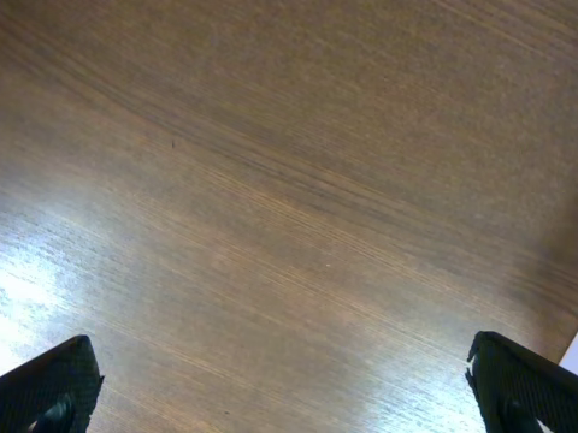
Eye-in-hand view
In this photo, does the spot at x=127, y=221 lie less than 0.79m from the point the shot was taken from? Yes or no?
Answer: yes
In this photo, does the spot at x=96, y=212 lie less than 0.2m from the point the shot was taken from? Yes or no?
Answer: no
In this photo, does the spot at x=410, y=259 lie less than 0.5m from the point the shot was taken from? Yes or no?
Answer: yes
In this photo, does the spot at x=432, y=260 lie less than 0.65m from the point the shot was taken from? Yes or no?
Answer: yes
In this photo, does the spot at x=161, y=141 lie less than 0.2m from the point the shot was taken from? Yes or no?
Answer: no
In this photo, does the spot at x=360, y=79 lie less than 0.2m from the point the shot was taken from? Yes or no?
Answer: no
